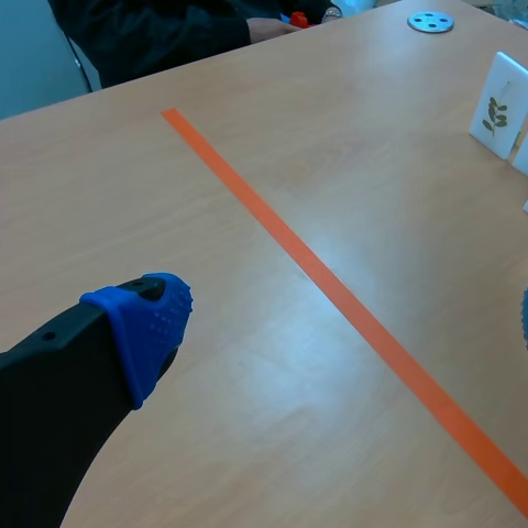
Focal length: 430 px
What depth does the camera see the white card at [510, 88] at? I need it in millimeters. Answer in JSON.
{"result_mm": 443}

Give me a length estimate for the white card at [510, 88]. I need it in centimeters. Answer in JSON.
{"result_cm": 8.8}

